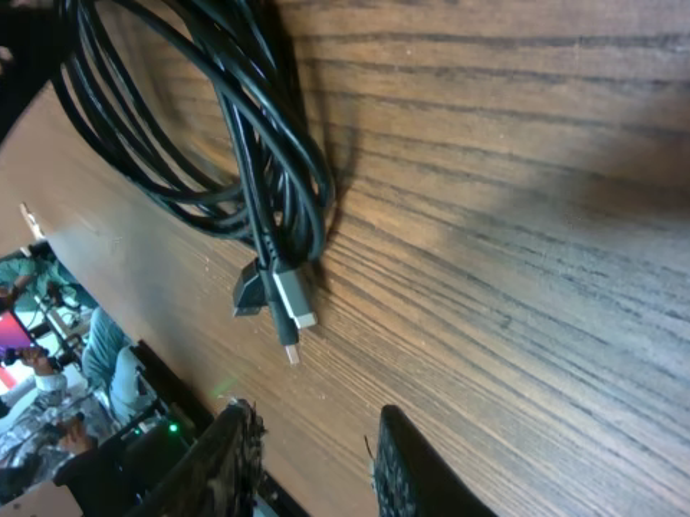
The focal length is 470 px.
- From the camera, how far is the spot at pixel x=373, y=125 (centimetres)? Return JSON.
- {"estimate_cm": 12.0}
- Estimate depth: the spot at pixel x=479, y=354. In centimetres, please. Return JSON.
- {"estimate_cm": 13.6}
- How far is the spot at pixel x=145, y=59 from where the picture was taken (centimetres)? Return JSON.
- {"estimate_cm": 19.2}
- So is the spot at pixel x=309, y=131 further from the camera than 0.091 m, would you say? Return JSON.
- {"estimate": true}
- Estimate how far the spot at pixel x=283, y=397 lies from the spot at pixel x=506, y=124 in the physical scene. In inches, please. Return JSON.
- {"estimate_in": 9.3}
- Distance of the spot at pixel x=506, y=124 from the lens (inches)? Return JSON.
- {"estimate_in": 3.7}
